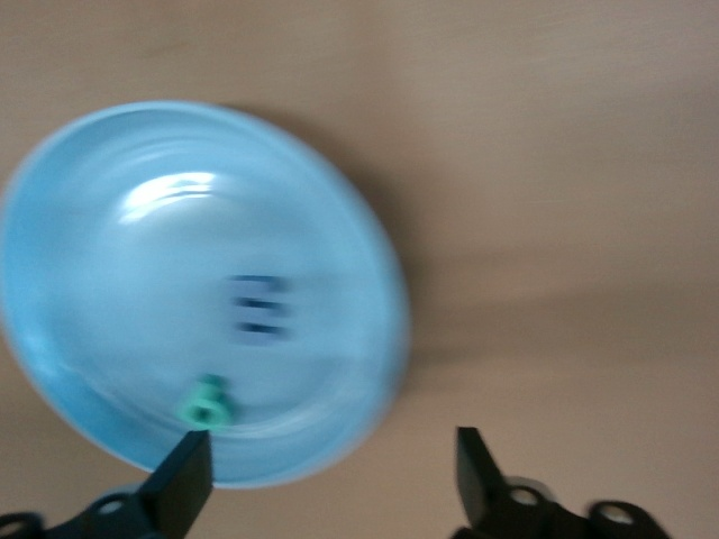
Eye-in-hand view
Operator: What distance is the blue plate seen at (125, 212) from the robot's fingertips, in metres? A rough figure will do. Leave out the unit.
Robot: 0.15
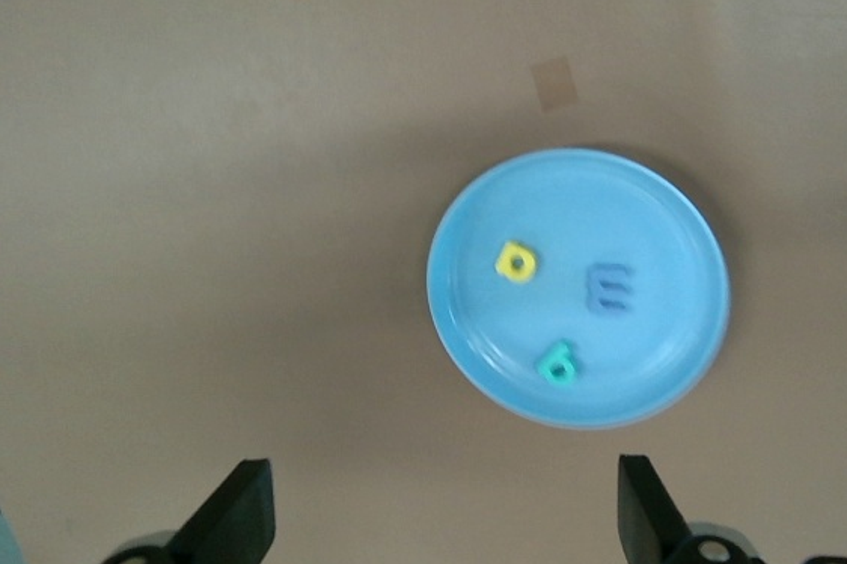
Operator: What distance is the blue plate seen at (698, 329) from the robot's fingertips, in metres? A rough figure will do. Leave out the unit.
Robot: 0.27
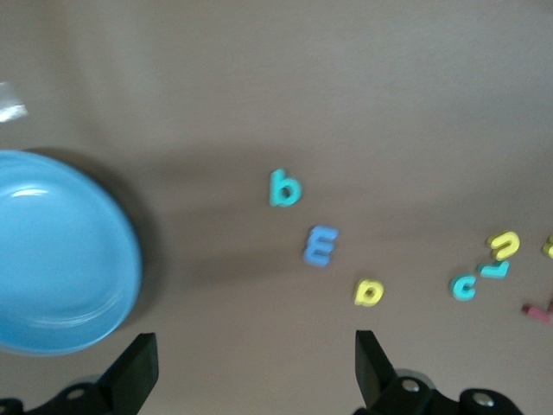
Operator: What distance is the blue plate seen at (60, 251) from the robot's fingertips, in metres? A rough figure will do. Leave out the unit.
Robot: 0.25
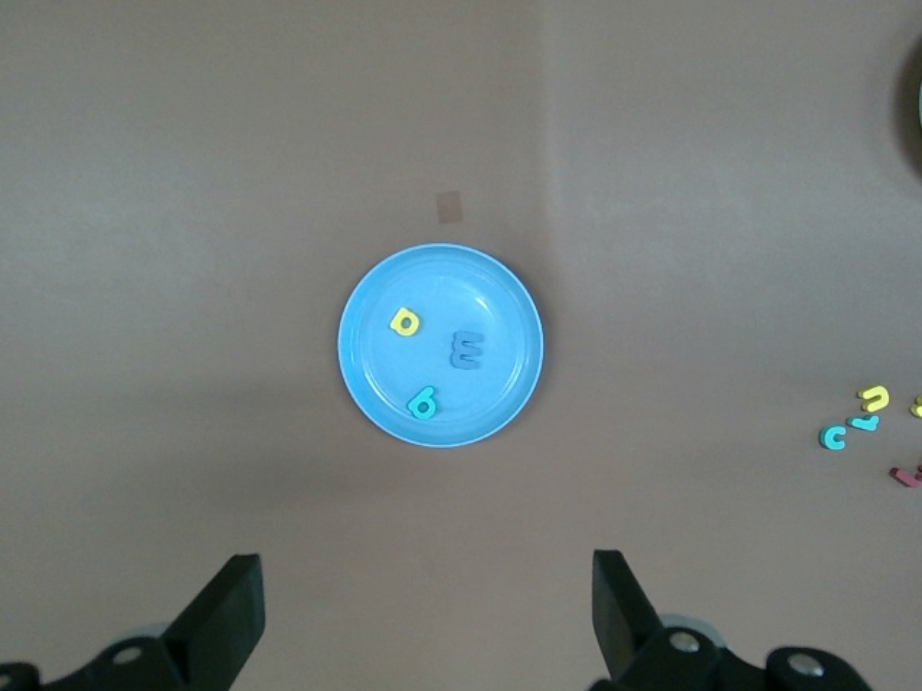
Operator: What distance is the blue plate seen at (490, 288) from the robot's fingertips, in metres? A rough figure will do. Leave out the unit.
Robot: 0.40
